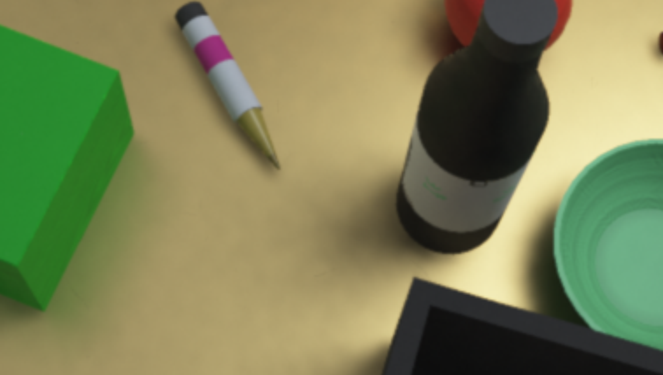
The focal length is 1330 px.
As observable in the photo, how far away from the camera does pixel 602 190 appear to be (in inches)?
28.71

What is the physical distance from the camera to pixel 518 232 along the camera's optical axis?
738mm

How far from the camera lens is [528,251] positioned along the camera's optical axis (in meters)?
0.734

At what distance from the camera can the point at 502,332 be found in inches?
23.75

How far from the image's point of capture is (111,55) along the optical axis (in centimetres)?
76.5

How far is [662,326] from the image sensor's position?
0.718 m

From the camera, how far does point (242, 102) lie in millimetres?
739

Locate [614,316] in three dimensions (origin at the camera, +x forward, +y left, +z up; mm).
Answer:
(715, -153, -70)

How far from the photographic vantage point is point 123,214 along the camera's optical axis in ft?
2.402

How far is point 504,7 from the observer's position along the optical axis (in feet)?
1.724
